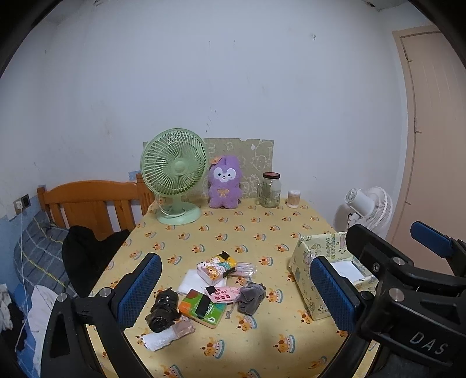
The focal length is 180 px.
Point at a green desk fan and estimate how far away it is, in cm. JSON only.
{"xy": [173, 174], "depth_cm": 49.5}
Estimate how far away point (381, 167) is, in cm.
85.7
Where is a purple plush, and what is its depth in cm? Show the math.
Pixel: (224, 185)
Edge pixels: (225, 156), (225, 208)
Span in pixels = 208 − 156 = 52 px
True span ≈ 22.2 cm
Depth = focal length × true span / span in pixels = 180 × 22.2 / 52 = 76.8 cm
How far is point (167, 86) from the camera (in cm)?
62.1
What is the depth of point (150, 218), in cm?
63.2
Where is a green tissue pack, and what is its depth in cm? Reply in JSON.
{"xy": [202, 308], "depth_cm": 26.8}
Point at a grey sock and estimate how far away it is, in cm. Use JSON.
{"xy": [251, 298], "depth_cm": 27.8}
